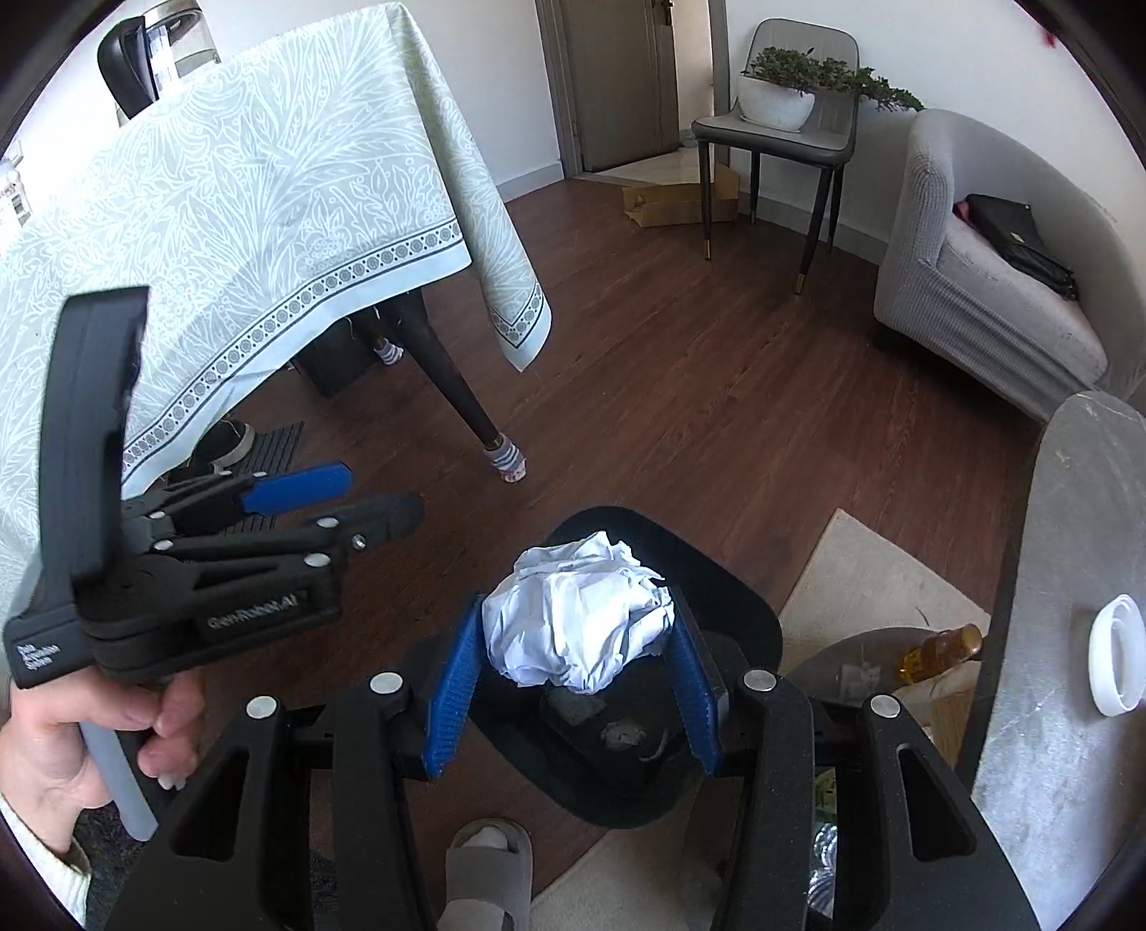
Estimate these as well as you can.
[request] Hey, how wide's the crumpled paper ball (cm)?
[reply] 5cm
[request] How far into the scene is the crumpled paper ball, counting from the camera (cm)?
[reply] 10cm
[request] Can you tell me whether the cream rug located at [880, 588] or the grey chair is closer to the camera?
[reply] The cream rug
